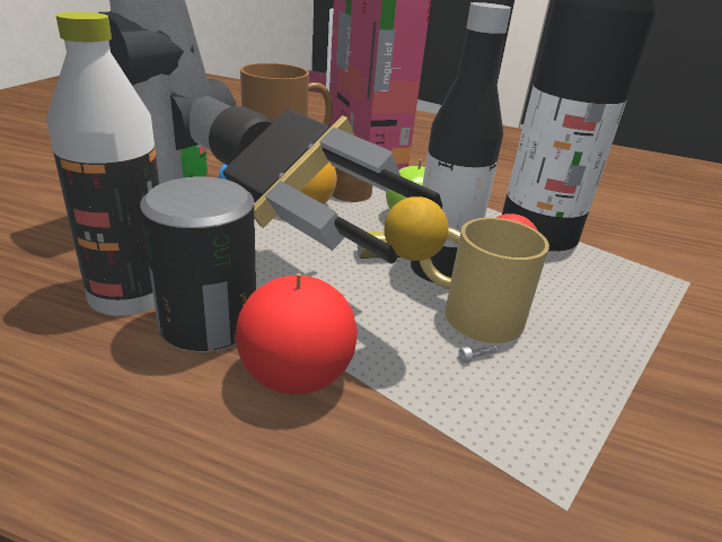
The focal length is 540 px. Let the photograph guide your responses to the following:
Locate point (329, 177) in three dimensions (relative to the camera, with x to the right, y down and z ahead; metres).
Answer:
(-0.033, -0.099, 0.578)

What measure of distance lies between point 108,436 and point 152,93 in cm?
29.4

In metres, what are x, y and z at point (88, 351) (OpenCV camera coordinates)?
(-0.195, 0.058, 0.389)

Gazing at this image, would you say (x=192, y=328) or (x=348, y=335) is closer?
(x=348, y=335)

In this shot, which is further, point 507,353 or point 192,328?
point 507,353

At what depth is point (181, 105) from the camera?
0.488 meters

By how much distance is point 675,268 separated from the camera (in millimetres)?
566

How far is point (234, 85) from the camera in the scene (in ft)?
3.416

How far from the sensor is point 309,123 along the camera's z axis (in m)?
0.440

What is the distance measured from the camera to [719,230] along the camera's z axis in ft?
2.148

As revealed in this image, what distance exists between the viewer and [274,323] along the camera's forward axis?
329 mm

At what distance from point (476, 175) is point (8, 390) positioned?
37.2 cm

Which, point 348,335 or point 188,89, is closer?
point 348,335

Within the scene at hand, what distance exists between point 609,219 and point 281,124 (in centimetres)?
42.5

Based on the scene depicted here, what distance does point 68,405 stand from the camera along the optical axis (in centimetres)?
34.6

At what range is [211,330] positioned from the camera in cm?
38.3

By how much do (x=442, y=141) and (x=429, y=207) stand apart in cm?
11.5
